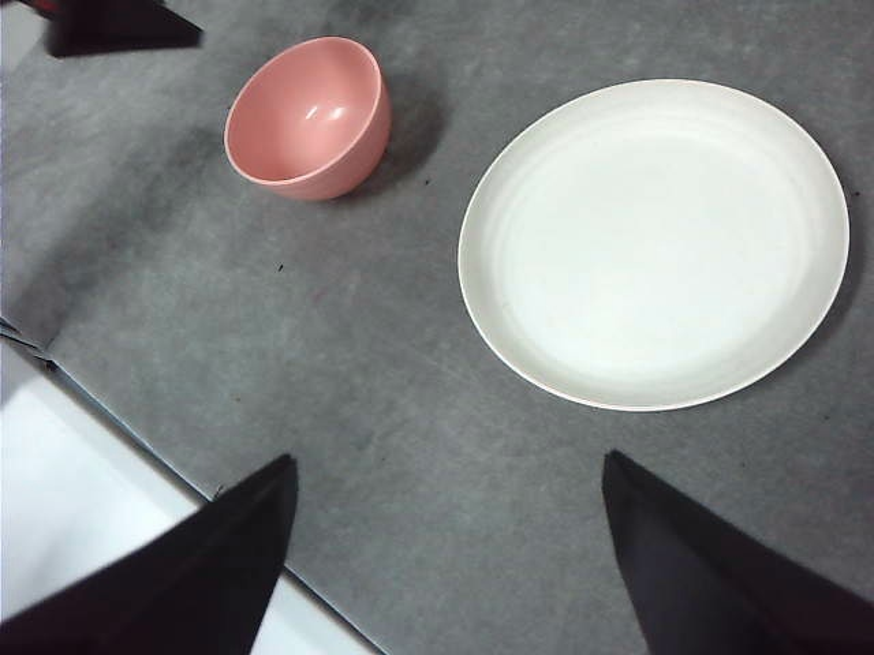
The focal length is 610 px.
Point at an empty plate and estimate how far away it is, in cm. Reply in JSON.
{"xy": [656, 242], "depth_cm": 35.2}
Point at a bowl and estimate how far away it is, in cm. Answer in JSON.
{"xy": [307, 119], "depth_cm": 47.2}
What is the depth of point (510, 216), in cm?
38.7
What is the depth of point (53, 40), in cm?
34.3
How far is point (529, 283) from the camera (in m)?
0.368
